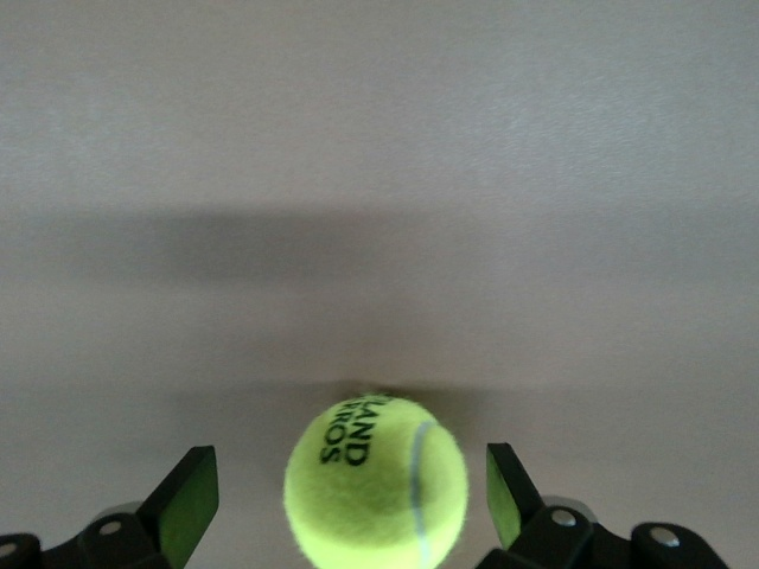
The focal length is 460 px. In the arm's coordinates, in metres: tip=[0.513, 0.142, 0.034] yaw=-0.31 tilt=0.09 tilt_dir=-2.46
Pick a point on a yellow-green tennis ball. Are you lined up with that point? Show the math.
Yellow-green tennis ball: pixel (377, 486)
Spot straight below the gripper: (352, 453)
Error right in the picture ~ 0.011 m
Error up in the picture ~ -0.001 m
Picture right, in the arm's axes = (cos(yaw), sin(yaw)) = (cos(-0.31), sin(-0.31)) = (0.952, -0.305)
Picture up, in the arm's axes = (-sin(yaw), cos(yaw)) = (0.305, 0.952)
Move = error right * picture right + error up * picture up = 0.011 * (0.952, -0.305) + (-0.001) * (0.305, 0.952) = (0.010, -0.004) m
Target = tip + move = (0.513, 0.142) + (0.010, -0.004) = (0.523, 0.138) m
Distance to move = sqrt(0.010**2 + (-0.004)**2) = 0.011 m
Lined up (within 0.02 m)? 0.011 < 0.02, so yes
